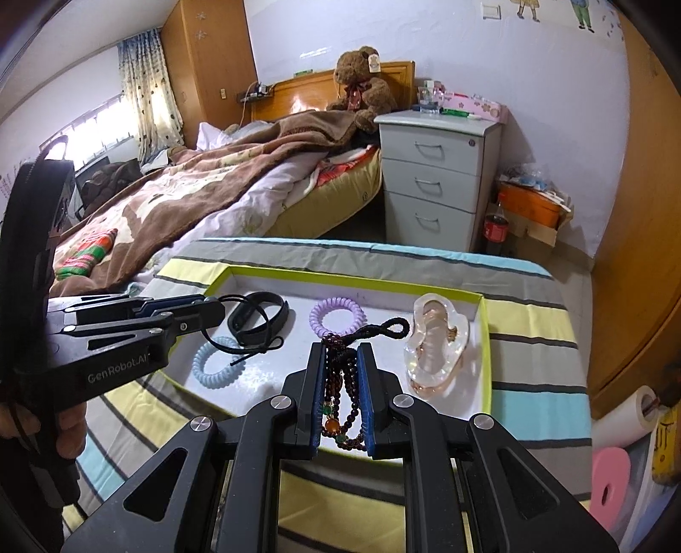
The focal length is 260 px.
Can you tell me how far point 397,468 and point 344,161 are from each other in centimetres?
96.3

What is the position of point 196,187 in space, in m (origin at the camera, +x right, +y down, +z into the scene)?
(-0.554, -0.382, 0.864)

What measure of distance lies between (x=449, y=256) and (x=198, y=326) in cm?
27.6

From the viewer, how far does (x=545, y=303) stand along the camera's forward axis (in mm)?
224

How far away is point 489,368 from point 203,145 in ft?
7.007

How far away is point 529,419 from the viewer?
5.78 inches

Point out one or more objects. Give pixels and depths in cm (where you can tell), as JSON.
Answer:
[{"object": "black band", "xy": [256, 319]}, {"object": "lime-edged white tray", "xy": [485, 336], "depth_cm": 18.1}, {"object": "pale blue coil tie", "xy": [213, 368]}, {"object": "purple coil tie", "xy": [339, 315]}, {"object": "dark beaded bracelet", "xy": [339, 391]}]

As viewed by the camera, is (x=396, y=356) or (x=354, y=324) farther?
(x=354, y=324)

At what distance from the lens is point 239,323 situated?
247 mm

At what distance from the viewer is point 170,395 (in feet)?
0.665

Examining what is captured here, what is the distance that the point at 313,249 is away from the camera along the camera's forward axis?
1.121 feet

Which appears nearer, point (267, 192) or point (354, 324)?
point (354, 324)

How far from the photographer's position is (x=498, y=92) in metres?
0.753

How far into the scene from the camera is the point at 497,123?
28.84 inches

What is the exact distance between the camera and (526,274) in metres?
0.260

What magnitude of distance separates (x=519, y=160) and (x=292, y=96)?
1472 mm

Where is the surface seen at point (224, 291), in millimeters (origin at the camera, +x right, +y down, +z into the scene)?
(-133, 7, 285)

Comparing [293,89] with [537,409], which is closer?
[537,409]
